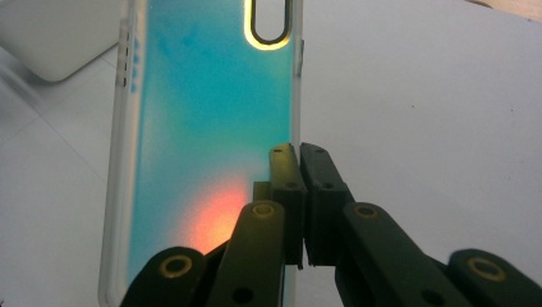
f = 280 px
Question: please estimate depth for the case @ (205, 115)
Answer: 4 inches

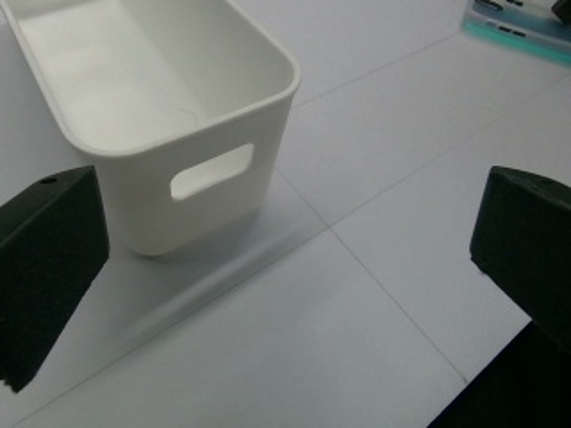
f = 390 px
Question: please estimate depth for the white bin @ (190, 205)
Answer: 7 inches

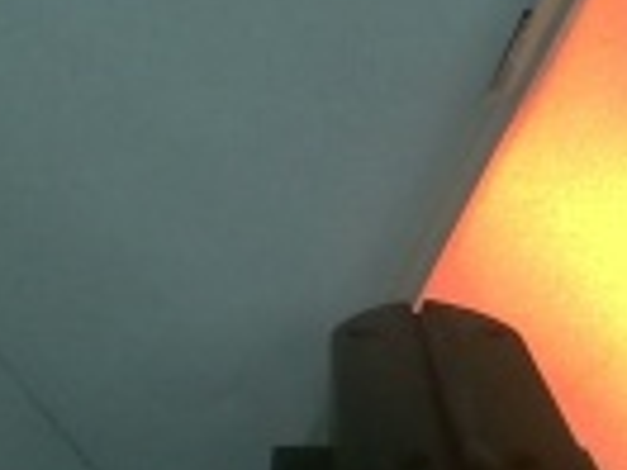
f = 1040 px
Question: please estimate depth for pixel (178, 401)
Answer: 5 inches

